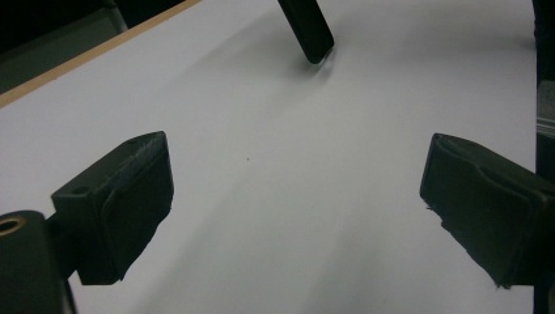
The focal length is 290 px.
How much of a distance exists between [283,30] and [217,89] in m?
0.15

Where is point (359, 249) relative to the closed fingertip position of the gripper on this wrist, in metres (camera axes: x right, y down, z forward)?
(0.039, 0.052, 0.056)

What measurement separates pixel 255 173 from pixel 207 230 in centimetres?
5.6

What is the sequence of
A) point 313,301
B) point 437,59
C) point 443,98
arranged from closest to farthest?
point 313,301 < point 443,98 < point 437,59

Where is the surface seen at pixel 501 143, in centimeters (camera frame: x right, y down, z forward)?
(16.9, -1.1, 21.2)

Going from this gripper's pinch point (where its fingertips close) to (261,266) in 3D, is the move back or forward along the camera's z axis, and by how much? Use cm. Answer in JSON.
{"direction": "forward", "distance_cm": 5.5}

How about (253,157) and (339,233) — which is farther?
(253,157)

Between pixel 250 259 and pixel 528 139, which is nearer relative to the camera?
pixel 250 259

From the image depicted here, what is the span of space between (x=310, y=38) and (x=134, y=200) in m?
0.25

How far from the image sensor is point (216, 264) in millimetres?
169

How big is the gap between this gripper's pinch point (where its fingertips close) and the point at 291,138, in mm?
129

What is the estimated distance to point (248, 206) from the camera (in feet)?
0.65

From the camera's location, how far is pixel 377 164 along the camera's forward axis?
0.21m

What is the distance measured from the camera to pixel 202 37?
409 mm

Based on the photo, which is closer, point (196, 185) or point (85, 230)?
point (85, 230)

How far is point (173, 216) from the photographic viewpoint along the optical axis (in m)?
0.20

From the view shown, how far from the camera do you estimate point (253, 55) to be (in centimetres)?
34.9

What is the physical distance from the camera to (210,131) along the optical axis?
0.845 ft

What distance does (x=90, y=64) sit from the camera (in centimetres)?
38.7

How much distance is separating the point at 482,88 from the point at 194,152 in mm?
265

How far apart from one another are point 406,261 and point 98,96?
350 mm

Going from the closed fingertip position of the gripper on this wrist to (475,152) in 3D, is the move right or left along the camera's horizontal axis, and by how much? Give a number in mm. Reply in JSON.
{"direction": "right", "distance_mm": 45}

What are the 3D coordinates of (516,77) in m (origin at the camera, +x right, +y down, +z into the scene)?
(0.223, -0.074, 0.262)

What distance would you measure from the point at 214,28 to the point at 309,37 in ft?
0.70

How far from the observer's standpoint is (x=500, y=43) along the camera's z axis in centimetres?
30.4

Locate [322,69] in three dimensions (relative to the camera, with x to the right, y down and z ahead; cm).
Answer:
(4.9, -9.4, 30.6)

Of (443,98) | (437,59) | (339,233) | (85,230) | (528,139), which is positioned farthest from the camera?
(437,59)
